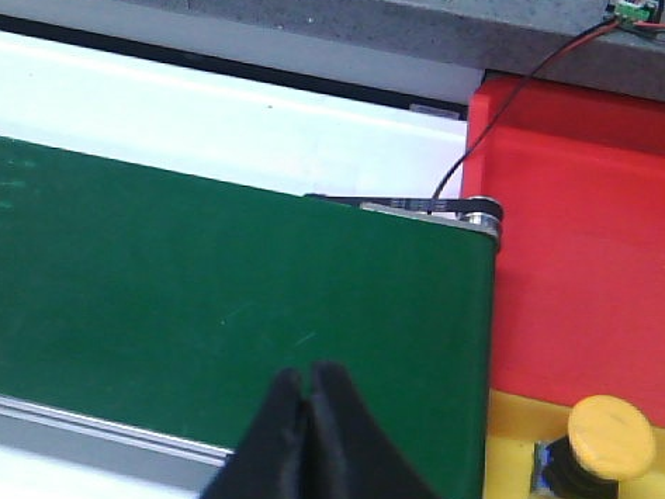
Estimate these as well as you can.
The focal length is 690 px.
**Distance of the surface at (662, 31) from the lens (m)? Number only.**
0.46

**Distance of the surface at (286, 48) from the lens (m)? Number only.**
0.52

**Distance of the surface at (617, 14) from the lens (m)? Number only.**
0.46

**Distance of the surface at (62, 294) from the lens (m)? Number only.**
0.34

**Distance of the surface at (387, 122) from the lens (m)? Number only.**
0.53

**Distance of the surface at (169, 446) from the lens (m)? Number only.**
0.31

